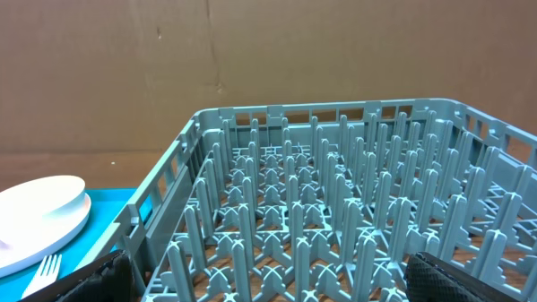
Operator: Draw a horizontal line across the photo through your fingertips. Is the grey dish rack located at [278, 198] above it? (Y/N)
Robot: Y.
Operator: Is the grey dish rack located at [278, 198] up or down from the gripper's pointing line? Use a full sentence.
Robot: For pointing at the grey dish rack located at [278, 198], the required vertical shift in the tool frame is down.
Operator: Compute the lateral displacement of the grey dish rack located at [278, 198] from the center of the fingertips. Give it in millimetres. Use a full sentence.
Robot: Seen from the wrist camera, the grey dish rack located at [278, 198] is offset from the fingertips by 12 millimetres right.
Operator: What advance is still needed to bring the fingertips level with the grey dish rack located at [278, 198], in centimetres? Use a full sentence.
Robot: The approach-axis offset between the TCP and the grey dish rack located at [278, 198] is 29.3 centimetres.
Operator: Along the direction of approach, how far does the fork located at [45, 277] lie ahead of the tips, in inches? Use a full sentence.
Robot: The forward offset of the fork located at [45, 277] from the gripper's fingertips along the approach axis is 6.4 inches.
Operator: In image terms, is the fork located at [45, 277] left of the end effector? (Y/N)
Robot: Y.
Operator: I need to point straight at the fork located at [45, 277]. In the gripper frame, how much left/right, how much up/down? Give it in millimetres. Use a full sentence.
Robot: To line the gripper up with the fork located at [45, 277] in its own frame, it should move 249 millimetres left and 180 millimetres down.
